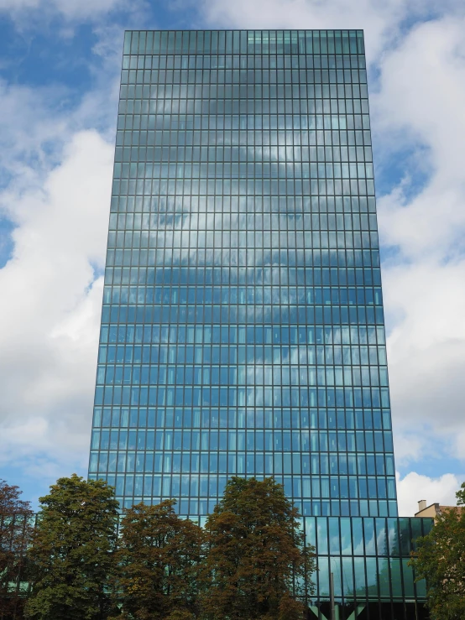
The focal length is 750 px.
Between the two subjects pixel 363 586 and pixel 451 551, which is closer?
pixel 451 551

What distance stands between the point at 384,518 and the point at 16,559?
36633 mm

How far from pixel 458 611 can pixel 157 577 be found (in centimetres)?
2343

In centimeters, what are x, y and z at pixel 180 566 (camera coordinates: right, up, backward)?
(-429, -2134, -6244)

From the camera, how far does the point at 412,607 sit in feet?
241

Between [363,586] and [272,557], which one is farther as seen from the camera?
[363,586]

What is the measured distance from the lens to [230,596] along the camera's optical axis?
56906mm

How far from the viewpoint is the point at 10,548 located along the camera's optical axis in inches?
2594

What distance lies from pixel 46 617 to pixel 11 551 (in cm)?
709

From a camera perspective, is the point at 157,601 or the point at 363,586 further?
the point at 363,586

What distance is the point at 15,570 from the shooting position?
65875mm

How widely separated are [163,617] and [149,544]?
19.5 feet

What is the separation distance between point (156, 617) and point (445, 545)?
23.5 metres

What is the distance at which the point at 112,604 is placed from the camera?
63500mm

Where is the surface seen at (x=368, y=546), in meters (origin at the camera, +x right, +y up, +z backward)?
(13.91, -24.29, -77.12)

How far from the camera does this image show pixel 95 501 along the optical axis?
66000 mm

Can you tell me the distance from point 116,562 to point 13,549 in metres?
10.1

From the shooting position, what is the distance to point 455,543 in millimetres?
58094

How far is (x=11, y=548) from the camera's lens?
6612 cm

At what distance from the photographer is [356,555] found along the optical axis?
251 ft

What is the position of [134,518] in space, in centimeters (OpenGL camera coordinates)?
(-829, -1765, -6372)
